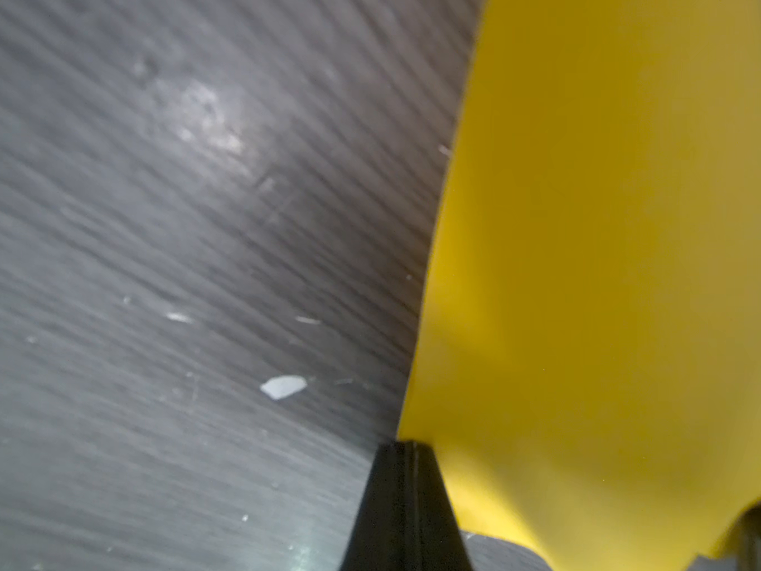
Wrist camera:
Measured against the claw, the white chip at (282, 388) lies left.
